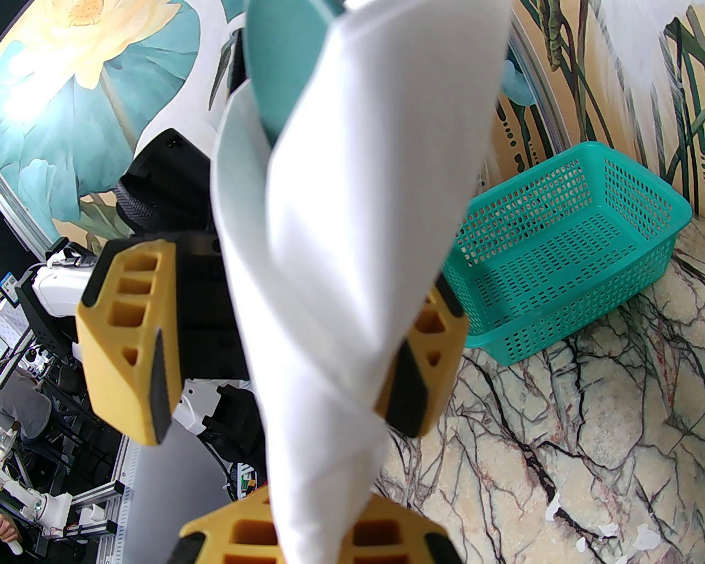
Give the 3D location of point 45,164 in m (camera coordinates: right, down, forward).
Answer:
(-0.530, -0.234, 0.531)

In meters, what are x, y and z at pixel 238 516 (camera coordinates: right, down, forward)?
(-0.017, 0.049, 0.065)

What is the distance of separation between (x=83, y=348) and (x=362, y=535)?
8.4cm

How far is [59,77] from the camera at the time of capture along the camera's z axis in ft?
1.499

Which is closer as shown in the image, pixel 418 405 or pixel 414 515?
pixel 414 515

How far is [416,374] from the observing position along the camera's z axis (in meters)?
0.092

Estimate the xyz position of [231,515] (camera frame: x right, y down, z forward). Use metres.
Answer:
(-0.019, 0.049, 0.066)

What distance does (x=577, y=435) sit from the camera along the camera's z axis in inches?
10.99

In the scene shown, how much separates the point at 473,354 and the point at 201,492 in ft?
1.601

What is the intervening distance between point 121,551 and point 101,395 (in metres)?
0.739

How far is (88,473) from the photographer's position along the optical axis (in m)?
2.218

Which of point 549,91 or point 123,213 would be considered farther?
point 549,91

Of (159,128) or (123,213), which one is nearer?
(123,213)

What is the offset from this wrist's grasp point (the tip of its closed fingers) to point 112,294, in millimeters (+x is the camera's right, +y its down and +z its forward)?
(-60, -46, 2)

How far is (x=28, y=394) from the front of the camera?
190.2cm

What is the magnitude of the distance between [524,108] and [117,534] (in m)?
1.229

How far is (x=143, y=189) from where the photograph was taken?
191 millimetres

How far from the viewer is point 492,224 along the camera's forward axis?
514 millimetres

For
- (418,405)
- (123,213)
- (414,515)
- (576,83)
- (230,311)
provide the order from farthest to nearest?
(576,83) → (123,213) → (230,311) → (418,405) → (414,515)

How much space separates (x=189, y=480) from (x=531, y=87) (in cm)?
101.0

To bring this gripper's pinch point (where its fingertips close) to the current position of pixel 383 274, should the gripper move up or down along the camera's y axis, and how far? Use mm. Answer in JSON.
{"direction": "up", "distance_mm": 50}

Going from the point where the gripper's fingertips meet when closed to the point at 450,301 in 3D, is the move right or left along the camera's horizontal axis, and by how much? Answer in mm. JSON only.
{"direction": "right", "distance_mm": 41}

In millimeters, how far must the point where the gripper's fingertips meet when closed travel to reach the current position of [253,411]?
399

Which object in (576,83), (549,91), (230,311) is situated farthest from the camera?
(549,91)

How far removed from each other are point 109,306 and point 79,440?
3164 mm

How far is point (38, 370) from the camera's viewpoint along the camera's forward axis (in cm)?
251.0

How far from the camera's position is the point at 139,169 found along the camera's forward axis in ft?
0.606
